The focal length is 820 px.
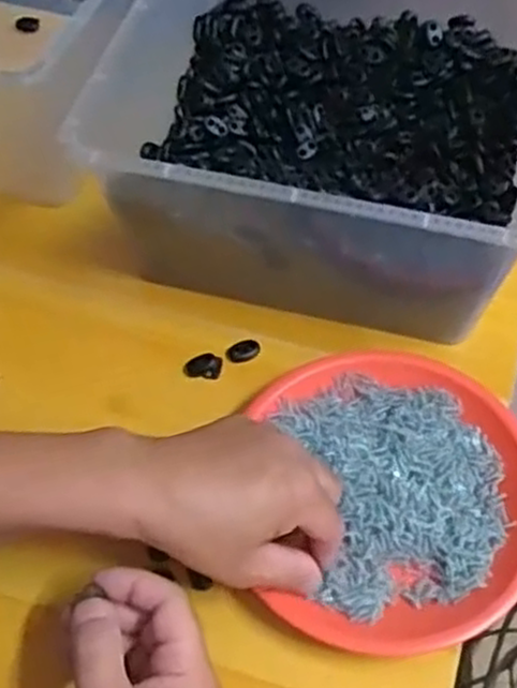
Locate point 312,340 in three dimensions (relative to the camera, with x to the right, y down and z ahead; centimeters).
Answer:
(3.9, -0.3, 57.9)

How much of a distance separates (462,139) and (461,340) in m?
0.154

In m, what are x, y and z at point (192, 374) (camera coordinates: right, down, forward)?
(-0.046, 0.021, 0.569)

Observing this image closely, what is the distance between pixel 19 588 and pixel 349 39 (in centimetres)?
49.5

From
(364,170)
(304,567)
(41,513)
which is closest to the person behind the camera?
(41,513)

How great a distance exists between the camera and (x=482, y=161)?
600 mm

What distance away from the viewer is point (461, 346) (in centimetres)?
57.5

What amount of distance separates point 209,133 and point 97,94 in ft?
0.451

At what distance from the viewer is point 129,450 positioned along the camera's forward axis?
415mm

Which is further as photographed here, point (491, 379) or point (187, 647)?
point (491, 379)

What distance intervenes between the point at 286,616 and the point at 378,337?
0.211m

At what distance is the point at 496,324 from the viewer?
0.583 m

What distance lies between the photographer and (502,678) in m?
0.705

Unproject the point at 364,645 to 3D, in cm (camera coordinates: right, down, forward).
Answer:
(5.9, 16.8, 44.5)

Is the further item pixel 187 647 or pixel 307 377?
pixel 307 377

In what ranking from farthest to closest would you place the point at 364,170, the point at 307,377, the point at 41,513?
the point at 364,170
the point at 307,377
the point at 41,513

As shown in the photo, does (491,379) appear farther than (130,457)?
Yes

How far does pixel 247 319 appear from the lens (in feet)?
1.905

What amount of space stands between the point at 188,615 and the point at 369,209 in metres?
0.240

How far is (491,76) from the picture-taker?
0.623m

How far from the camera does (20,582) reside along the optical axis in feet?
1.596

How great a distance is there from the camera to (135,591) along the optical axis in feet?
1.379

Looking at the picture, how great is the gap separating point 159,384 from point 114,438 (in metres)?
0.148
